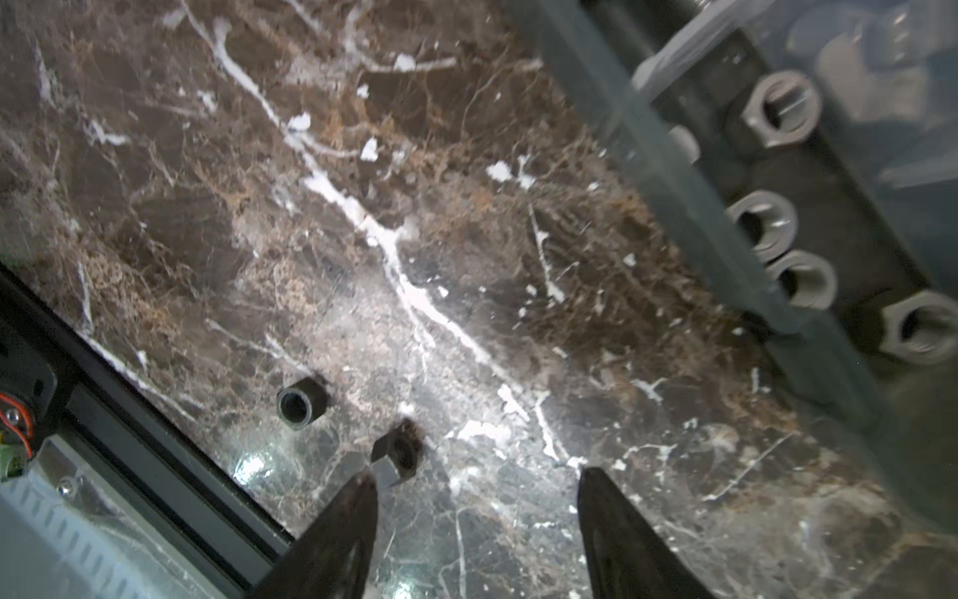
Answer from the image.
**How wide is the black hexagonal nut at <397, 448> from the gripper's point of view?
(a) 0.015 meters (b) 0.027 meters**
(b)

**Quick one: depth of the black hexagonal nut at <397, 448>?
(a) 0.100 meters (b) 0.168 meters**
(b)

